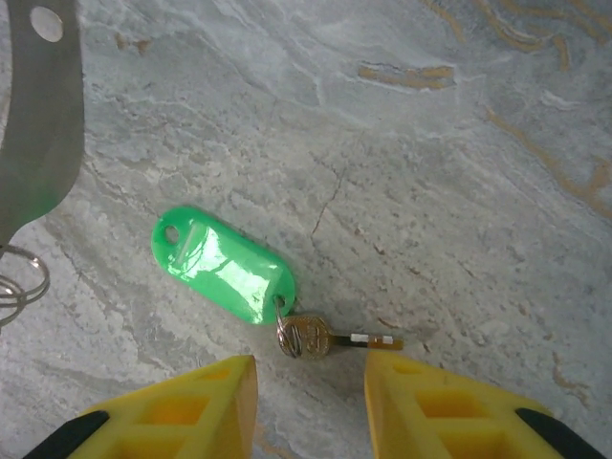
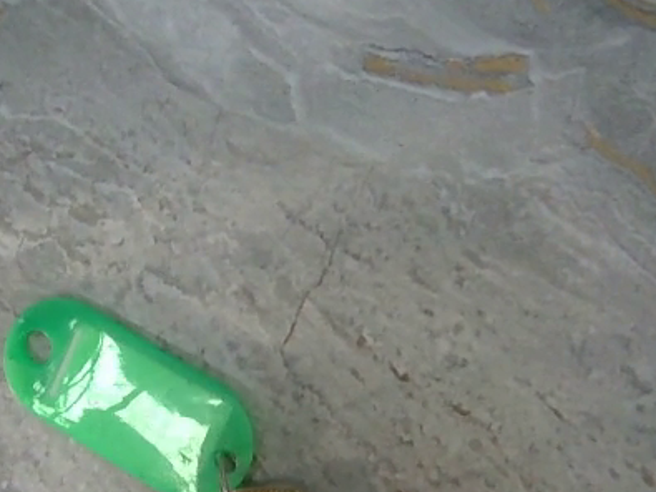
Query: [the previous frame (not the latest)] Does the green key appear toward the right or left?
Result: left
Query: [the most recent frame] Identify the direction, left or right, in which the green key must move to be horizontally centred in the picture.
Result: right
